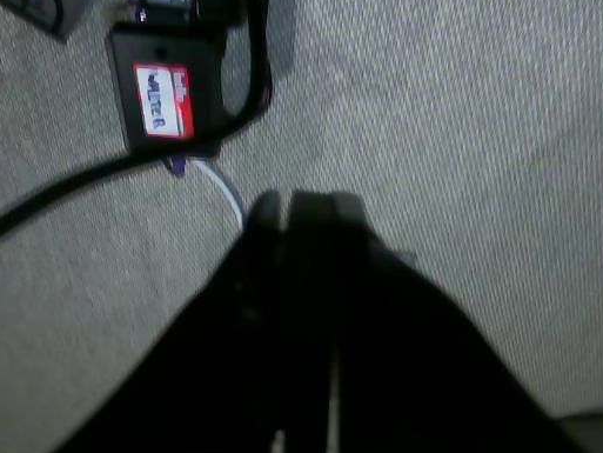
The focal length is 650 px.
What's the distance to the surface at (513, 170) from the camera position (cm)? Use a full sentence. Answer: From the viewpoint of this photo, the surface at (513, 170) is 72.2 centimetres away.
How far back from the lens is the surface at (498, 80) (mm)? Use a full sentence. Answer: In this image, the depth of the surface at (498, 80) is roughly 653 millimetres.
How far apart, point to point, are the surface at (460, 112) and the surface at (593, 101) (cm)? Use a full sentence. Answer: The distance from the surface at (460, 112) to the surface at (593, 101) is 13.5 centimetres.
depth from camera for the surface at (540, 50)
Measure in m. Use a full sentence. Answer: The surface at (540, 50) appears at a camera distance of 0.633 metres.
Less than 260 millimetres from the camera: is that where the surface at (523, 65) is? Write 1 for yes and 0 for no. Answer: 0
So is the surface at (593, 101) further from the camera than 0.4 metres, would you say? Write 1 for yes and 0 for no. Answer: 1
